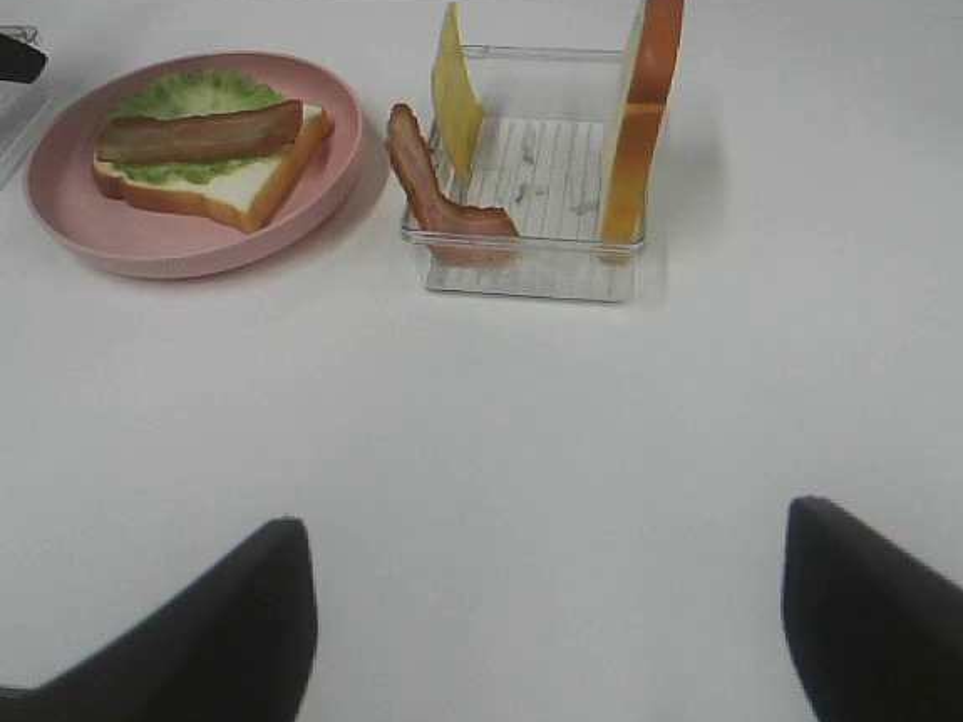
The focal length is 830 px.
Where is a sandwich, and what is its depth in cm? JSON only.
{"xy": [210, 143], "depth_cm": 52.4}
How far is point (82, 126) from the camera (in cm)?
55.3
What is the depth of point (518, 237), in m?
0.469
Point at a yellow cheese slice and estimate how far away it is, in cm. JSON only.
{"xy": [459, 111], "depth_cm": 53.6}
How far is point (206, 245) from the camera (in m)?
0.504
